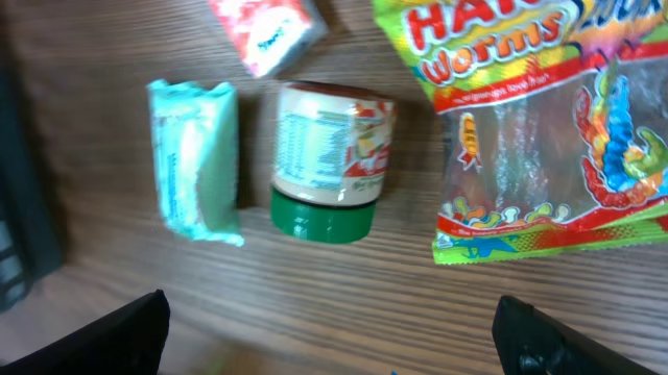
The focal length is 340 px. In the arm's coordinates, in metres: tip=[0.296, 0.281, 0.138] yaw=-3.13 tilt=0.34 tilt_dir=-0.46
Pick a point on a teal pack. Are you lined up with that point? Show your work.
Teal pack: at (193, 113)
Going straight down, the gripper lands at: (398, 180)
Offset right in the picture ≈ -0.138 m
Offset up in the picture ≈ 0.045 m
Picture right, in the arm's axes = (cos(yaw), sin(yaw)) = (cos(-3.13), sin(-3.13)) = (-1.000, -0.012)
Picture up, in the arm's axes = (-sin(yaw), cos(yaw)) = (0.012, -1.000)
Move = offset right × picture right + offset up × picture up = -0.138 × (-1.000, -0.012) + 0.045 × (0.012, -1.000) = (0.139, -0.043) m
Goal = tip + move = (0.296, 0.281) + (0.139, -0.043) = (0.435, 0.238) m
Distance to move = √(0.139² + (-0.043)²) = 0.145 m
Lined up (within 0.02 m)? 0.145 ≥ 0.02, so no
